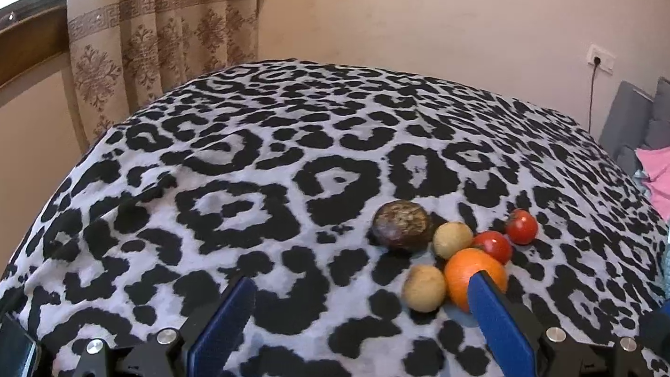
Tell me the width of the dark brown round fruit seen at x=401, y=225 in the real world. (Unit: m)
0.039
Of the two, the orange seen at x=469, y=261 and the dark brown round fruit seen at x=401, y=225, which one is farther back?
dark brown round fruit
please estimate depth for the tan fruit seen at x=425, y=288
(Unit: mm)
147
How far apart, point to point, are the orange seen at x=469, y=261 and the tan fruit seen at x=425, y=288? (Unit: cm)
2.9
